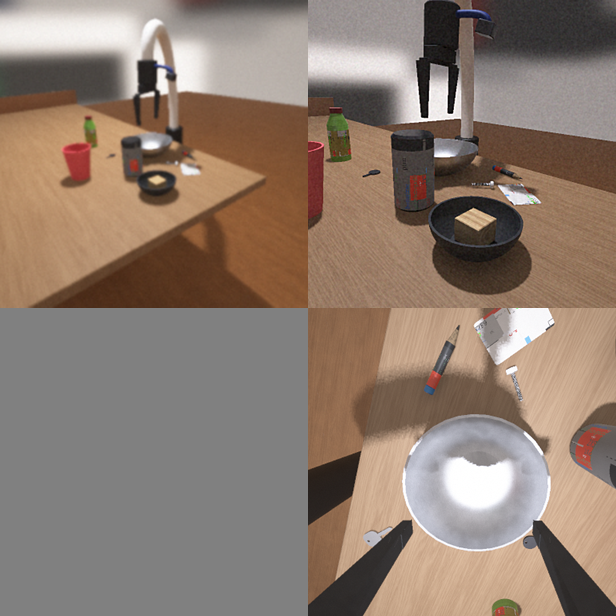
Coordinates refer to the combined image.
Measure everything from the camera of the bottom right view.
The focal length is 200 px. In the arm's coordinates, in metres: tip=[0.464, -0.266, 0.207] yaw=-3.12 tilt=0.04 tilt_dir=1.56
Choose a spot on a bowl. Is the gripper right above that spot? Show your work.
Bowl: at (476, 482)
Spot straight below the gripper: (477, 477)
Error right in the image: about -0.002 m
Error up in the image: about -0.007 m
Image right, in the arm's axes = (cos(yaw), sin(yaw)) = (cos(-3.12), sin(-3.12)) = (-1.000, -0.022)
Image up, in the arm's axes = (-sin(yaw), cos(yaw)) = (0.022, -1.000)
Move = error right * image right + error up * image up = -0.002 * (-1.000, -0.022) + (-0.007) * (0.022, -1.000) = (0.002, 0.007) m
Target = tip + move = (0.464, -0.266) + (0.002, 0.007) = (0.466, -0.259) m
Distance to move = sqrt(0.002^2 + 0.007^2) = 0.007 m
Lined up (within 0.02 m)? 0.007 < 0.02, so yes
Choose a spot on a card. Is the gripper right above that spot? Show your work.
Card: at (514, 323)
Spot straight below the gripper: (477, 477)
Error right in the image: about 0.046 m
Error up in the image: about 0.202 m
Image right, in the arm's axes = (cos(yaw), sin(yaw)) = (cos(-3.12), sin(-3.12)) = (-1.000, -0.022)
Image up, in the arm's axes = (-sin(yaw), cos(yaw)) = (0.022, -1.000)
Move = error right * image right + error up * image up = 0.046 * (-1.000, -0.022) + 0.202 * (0.022, -1.000) = (-0.042, -0.203) m
Target = tip + move = (0.464, -0.266) + (-0.042, -0.203) = (0.422, -0.469) m
Distance to move = sqrt((-0.042)^2 + (-0.203)^2) = 0.207 m
Lined up (within 0.02 m)? 0.207 >= 0.02, so no
